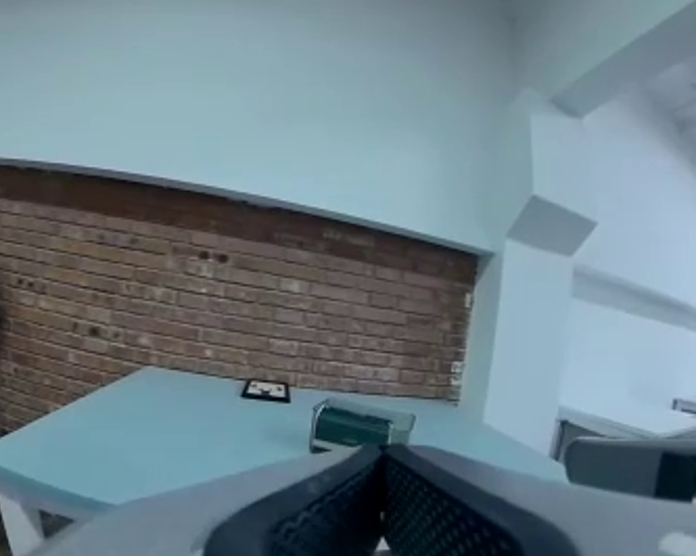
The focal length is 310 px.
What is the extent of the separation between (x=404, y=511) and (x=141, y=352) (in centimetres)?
127.7

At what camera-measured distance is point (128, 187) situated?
3.642 ft

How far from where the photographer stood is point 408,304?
1.28 meters

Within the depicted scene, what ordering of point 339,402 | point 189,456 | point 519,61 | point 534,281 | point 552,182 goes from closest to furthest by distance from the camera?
point 189,456, point 339,402, point 552,182, point 534,281, point 519,61

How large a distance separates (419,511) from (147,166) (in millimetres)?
1262

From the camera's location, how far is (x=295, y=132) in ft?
3.67

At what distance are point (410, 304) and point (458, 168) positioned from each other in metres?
0.61

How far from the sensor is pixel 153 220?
1.12 metres

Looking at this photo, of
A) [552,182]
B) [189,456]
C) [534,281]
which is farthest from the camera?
[534,281]

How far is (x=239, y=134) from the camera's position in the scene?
107.7cm

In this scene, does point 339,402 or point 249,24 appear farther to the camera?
point 249,24

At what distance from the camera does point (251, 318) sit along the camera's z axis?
116.1 centimetres

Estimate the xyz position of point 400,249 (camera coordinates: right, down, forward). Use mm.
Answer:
(216, -119, 1299)

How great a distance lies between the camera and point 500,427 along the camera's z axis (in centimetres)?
110.4

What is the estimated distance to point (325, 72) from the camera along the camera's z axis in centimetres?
116.4

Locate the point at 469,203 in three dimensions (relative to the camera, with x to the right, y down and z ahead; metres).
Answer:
(0.496, -0.314, 1.233)

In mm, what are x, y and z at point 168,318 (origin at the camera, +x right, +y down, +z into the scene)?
(-667, 144, 1103)

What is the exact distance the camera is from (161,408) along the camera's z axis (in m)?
0.71

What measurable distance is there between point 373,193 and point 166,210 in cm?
78.6

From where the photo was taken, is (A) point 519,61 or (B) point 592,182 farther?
(A) point 519,61

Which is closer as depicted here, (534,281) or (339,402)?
(339,402)

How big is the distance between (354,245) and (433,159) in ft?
1.57

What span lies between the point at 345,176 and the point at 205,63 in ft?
2.37
